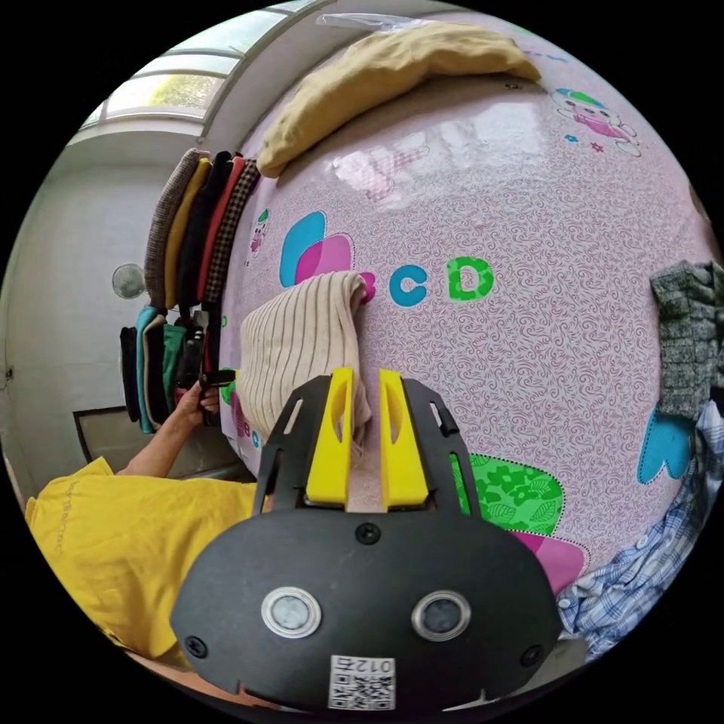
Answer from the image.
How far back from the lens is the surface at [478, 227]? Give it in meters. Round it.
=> 0.17 meters
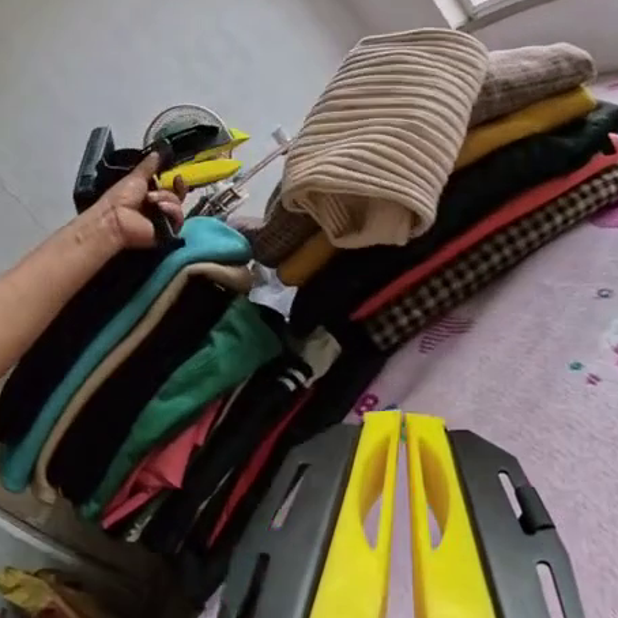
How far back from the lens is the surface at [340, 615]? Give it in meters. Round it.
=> 0.05 meters
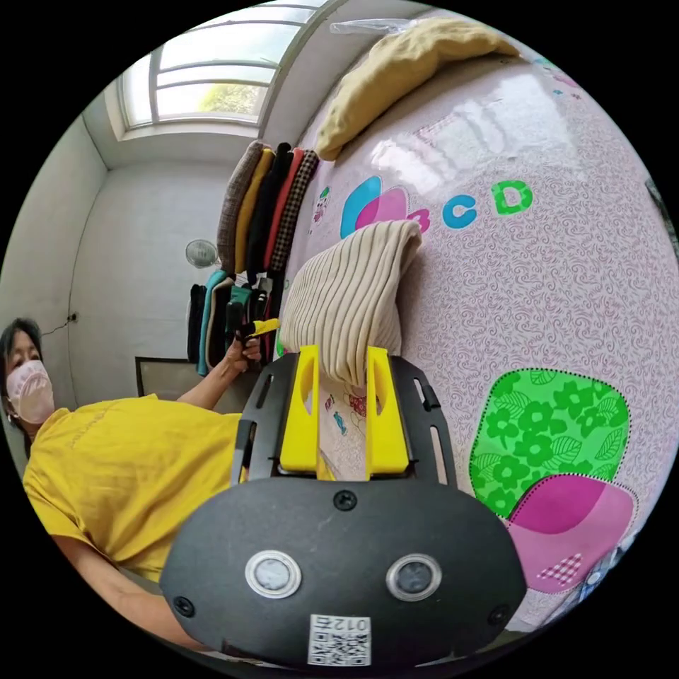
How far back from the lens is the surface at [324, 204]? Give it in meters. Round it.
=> 0.58 meters
